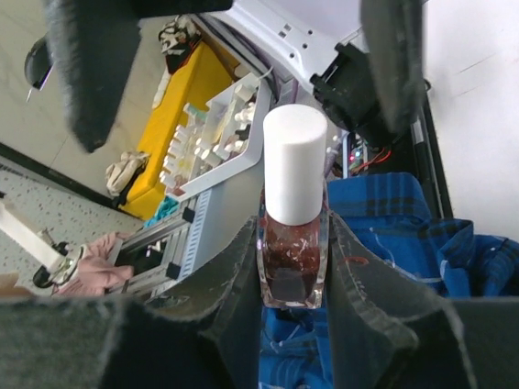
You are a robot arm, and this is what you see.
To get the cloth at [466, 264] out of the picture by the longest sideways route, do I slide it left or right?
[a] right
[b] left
b
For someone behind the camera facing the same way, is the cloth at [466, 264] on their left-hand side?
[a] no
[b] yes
a
